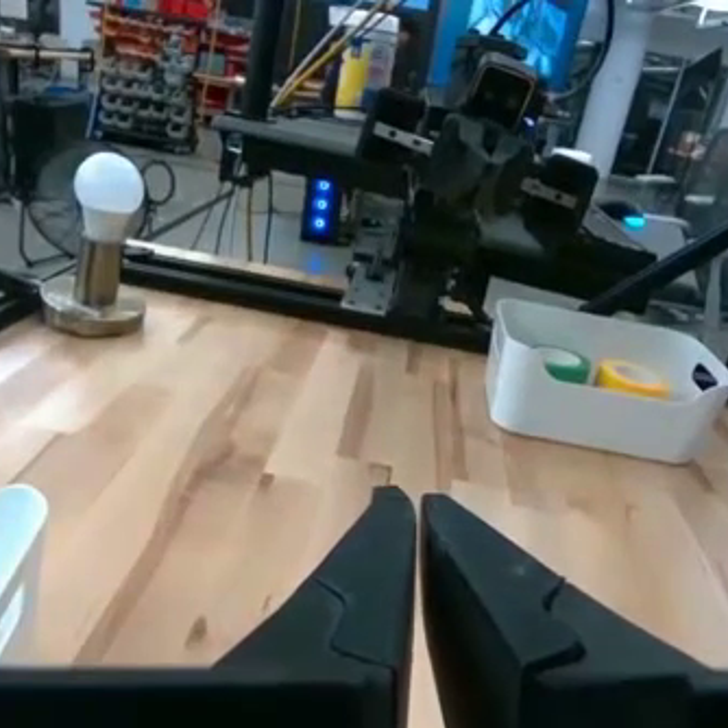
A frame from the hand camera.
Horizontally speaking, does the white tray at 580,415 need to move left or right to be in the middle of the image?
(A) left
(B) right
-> (A)
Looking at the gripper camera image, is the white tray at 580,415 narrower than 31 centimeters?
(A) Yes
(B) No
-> (A)
